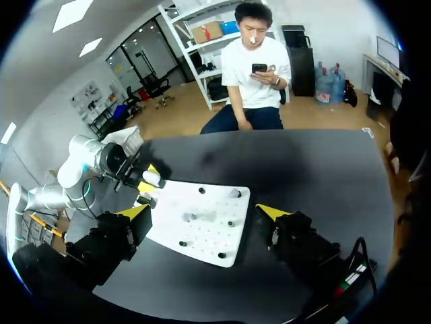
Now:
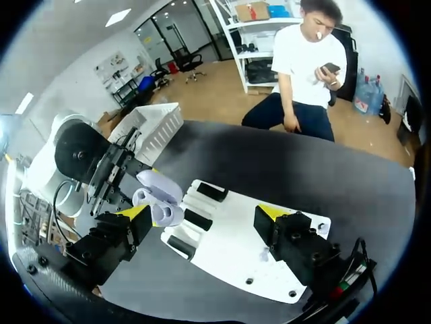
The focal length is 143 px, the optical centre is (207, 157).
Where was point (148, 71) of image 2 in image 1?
[121, 100]
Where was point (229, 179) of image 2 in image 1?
[171, 173]
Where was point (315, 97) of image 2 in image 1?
[264, 100]
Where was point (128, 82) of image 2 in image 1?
[103, 112]
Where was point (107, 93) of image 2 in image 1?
[84, 124]
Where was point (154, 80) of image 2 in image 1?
[127, 108]
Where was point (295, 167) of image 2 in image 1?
[219, 155]
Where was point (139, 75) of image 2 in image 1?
[113, 104]
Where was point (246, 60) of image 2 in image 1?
[207, 79]
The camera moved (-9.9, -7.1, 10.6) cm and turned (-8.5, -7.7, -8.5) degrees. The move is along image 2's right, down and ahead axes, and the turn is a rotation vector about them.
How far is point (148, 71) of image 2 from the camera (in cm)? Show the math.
Match in image 1: (121, 100)
Lens distortion: too large to triangulate
Depth by eye ≈ 395.8 cm
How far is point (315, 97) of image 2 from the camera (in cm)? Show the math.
Match in image 1: (264, 100)
Lens distortion: too large to triangulate
Depth by eye ≈ 60.3 cm
